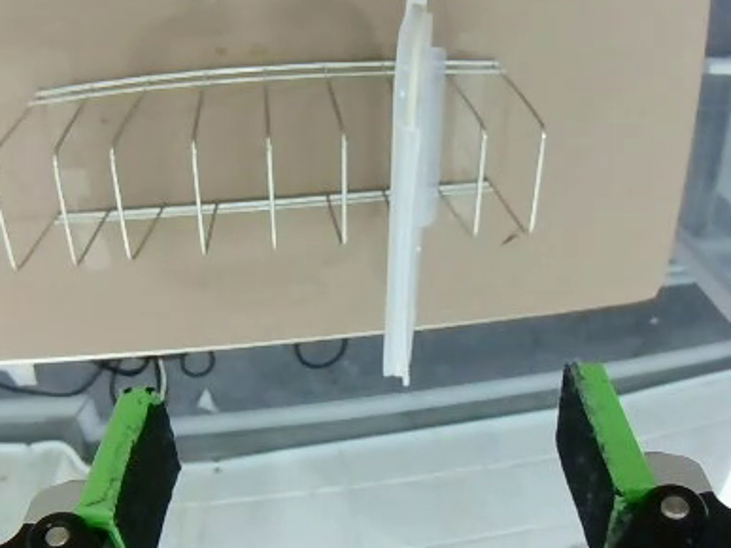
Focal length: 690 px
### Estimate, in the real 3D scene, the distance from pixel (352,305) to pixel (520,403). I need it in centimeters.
Approx. 140.5 cm.

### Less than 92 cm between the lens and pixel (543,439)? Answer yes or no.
No.

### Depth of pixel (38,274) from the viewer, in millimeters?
Approx. 471 mm.

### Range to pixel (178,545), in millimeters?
Approx. 1503 mm.

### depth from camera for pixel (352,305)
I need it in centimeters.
Approx. 50.5 cm.

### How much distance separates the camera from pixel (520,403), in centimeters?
Approx. 180.3 cm.

